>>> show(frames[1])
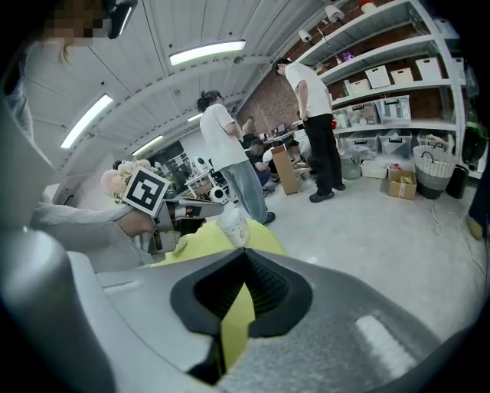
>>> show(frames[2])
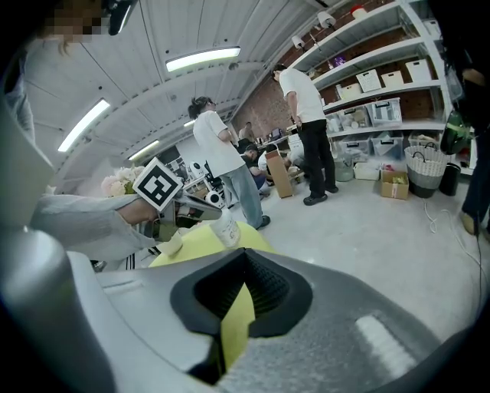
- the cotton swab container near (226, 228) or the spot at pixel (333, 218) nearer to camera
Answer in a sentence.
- The cotton swab container near (226, 228) is nearer.
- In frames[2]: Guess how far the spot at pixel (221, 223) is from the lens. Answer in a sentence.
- It's about 27.0 centimetres away.
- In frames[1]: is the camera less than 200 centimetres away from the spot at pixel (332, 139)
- yes
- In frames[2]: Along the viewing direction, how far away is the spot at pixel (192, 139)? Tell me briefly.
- About 440.9 centimetres from the camera.
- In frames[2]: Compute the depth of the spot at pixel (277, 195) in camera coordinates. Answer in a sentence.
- I'd estimate 181.4 centimetres.
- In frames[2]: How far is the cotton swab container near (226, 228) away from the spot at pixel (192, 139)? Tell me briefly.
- Roughly 526.8 centimetres in a straight line.
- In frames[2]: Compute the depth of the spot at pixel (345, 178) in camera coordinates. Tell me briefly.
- Roughly 124.1 centimetres.
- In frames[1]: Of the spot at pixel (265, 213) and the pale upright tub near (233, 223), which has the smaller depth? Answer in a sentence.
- The pale upright tub near (233, 223) is nearer.
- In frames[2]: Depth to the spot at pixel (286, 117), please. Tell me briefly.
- 252.7 centimetres from the camera.
